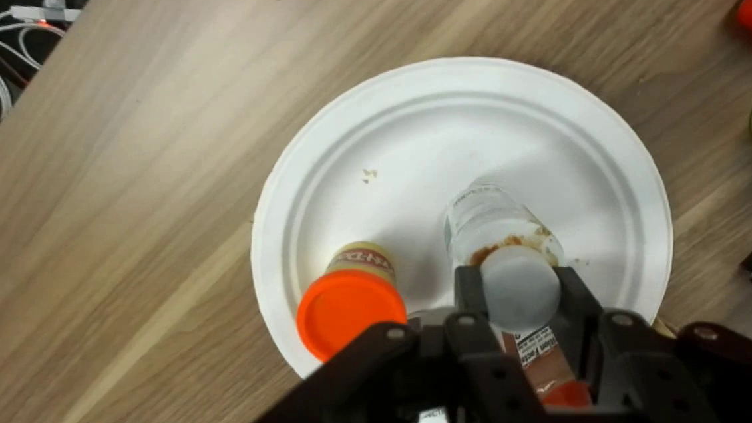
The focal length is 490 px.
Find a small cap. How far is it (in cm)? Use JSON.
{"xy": [350, 300], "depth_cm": 22.3}
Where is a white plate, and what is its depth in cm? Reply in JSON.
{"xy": [454, 120], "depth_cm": 24.5}
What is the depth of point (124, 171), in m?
0.255
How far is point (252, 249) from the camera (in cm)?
24.7
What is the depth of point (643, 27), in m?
0.231
